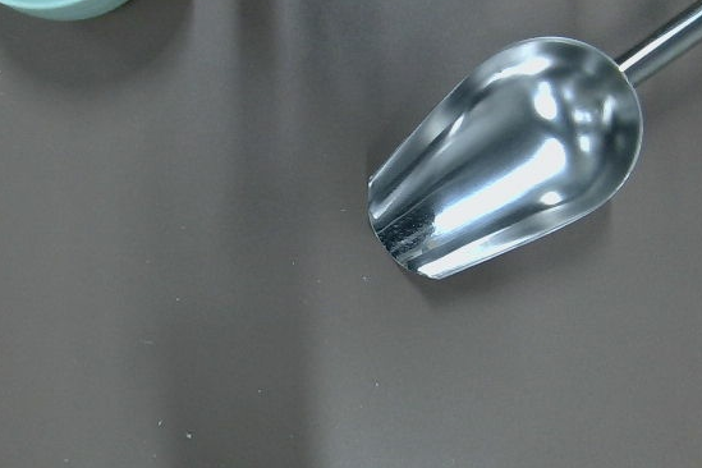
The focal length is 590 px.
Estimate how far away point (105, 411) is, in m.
0.368
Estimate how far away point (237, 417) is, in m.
0.361
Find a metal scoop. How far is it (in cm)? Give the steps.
Location: (531, 143)
Edges: (507, 47), (590, 212)
Span in the image = √((590 − 507)² + (212 − 47)²) = 185 px
Actual span ≈ 9.9 cm
Distance = focal length × actual span ÷ span in the image = 590 × 9.9 ÷ 185 = 31.6 cm
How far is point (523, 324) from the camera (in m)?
0.347
